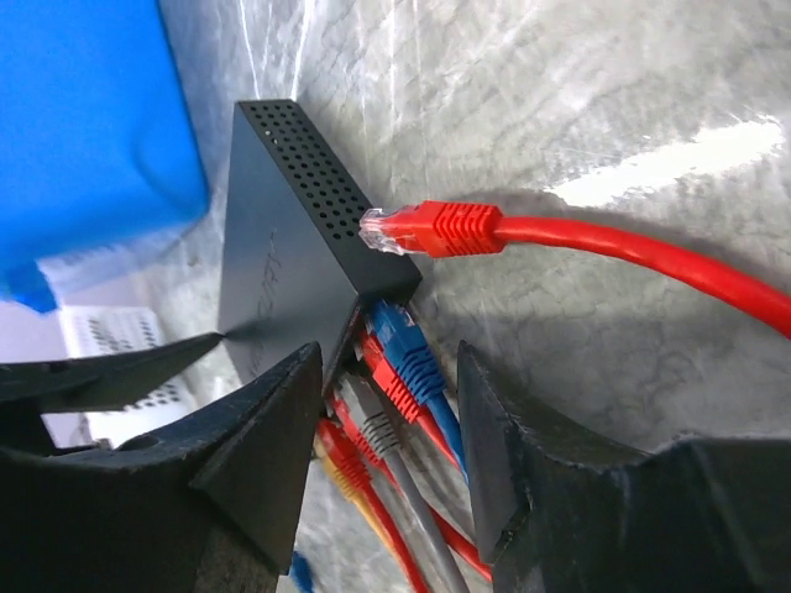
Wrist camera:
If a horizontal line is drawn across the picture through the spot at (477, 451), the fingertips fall above it.
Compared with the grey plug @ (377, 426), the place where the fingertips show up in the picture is higher.
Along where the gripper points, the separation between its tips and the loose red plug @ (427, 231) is 0.9 centimetres.
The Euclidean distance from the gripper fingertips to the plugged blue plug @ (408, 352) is 0.6 centimetres.
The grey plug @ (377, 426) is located 4.5 centimetres from the end effector's fingertips.
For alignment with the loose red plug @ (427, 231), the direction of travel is right.
